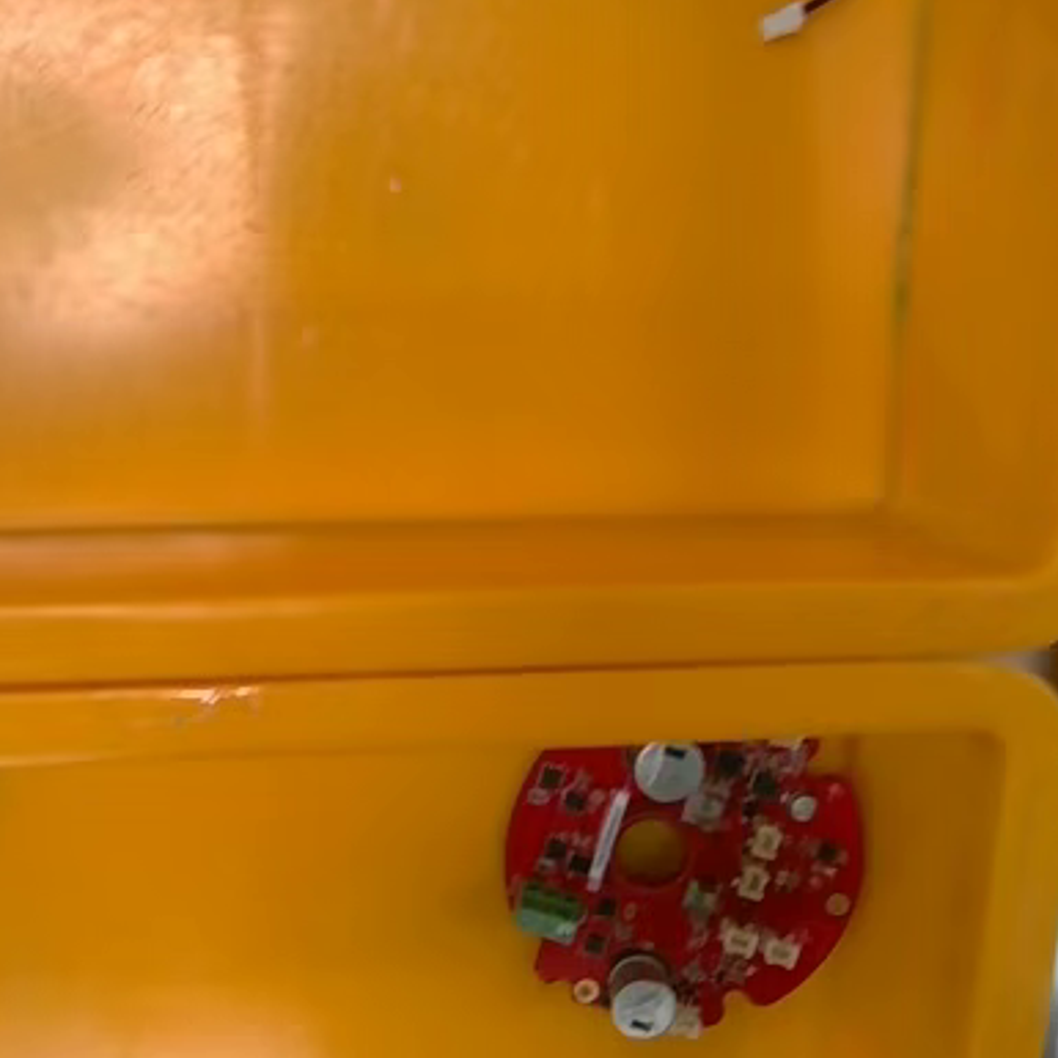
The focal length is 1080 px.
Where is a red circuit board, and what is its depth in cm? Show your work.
Pixel: (765, 867)
Endpoints: (507, 891), (861, 881)
Size in pixels = sqrt((861 - 507)**2 + (891 - 881)**2) = 354 px
Real size ~ 9.1 cm
Distance = focal length * real size / size in pixels = 1080 * 9.1 / 354 = 27.8 cm
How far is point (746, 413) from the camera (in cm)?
26.2
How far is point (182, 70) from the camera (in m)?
0.23
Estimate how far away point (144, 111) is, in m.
0.24
